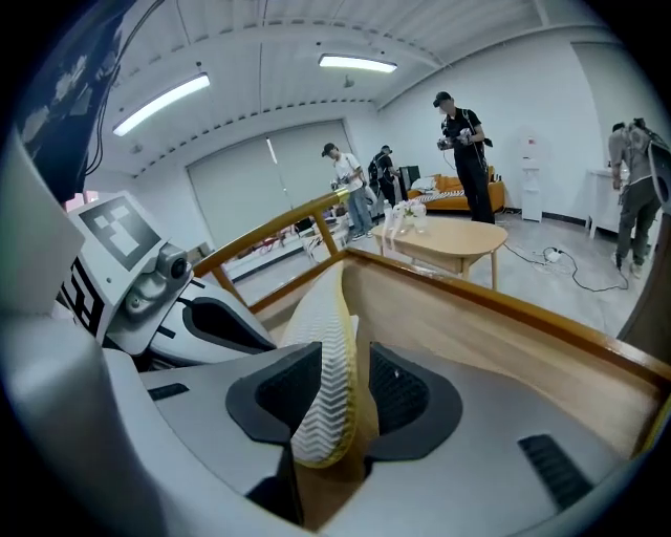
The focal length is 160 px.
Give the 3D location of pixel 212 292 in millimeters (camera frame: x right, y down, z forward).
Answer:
(-131, 24, 133)

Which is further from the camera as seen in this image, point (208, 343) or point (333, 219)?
point (333, 219)

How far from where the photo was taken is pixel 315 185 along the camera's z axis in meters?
3.216

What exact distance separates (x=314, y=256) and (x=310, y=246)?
8.27 inches

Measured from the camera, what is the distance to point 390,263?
9.53 inches

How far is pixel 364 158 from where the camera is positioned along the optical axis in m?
3.185

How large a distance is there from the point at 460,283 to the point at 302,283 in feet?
0.897

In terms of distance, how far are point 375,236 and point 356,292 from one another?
1056 mm

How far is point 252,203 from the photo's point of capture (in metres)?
2.894

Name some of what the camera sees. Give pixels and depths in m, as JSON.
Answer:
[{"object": "round wooden table", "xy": [452, 240], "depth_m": 0.725}]

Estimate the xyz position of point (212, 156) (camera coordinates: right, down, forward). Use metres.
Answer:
(-2.647, -2.262, 2.277)

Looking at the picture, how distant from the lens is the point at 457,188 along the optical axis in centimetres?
232.0

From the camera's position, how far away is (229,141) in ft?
7.249

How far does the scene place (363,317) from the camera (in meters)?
0.190

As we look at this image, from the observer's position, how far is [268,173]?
2.830m

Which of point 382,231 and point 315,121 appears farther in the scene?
point 315,121

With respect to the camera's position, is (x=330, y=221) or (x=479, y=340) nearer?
(x=479, y=340)

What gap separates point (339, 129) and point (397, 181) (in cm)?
184.0
